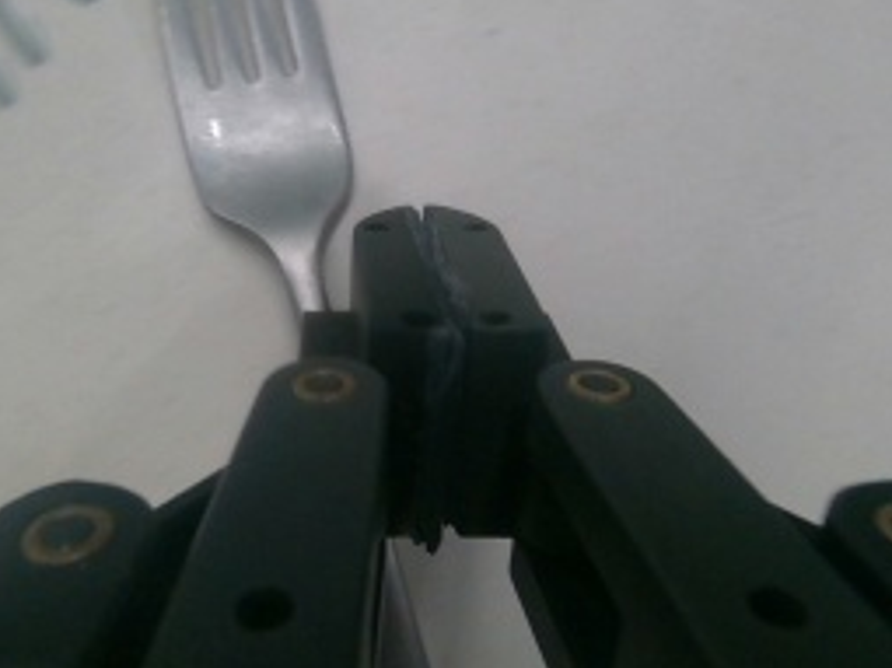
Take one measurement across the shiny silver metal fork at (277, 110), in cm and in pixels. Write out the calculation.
Actual span ≈ 2.4 cm
Endpoints: (185, 132), (338, 96)
Span in the image = √((338 - 185)² + (132 - 96)²) = 157 px
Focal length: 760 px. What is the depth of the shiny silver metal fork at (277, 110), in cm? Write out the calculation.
Depth = focal length × actual span / span in the image = 760 × 2.4 / 157 = 11.6 cm
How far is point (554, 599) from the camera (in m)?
0.078
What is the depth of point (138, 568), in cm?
6.0
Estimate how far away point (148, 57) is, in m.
0.115
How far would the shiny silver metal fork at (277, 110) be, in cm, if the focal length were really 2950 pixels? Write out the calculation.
Depth = focal length × actual span / span in the image = 2950 × 2.4 / 157 = 45.1 cm
